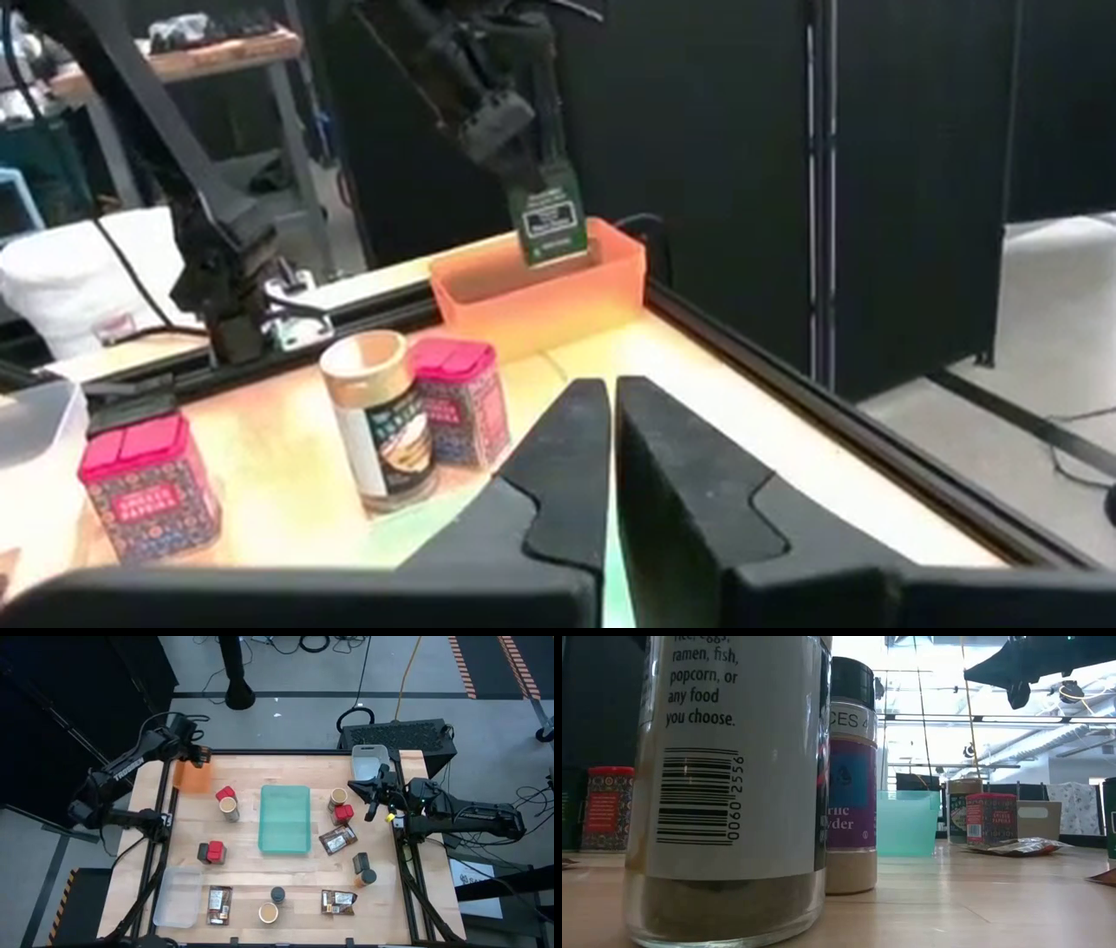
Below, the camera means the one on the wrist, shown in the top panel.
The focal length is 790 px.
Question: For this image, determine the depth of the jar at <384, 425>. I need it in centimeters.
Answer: 50.5 cm.

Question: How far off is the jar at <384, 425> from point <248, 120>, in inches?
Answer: 134.4 in.

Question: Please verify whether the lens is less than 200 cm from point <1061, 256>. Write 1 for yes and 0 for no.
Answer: 0

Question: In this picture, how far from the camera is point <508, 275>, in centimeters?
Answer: 76.7 cm.

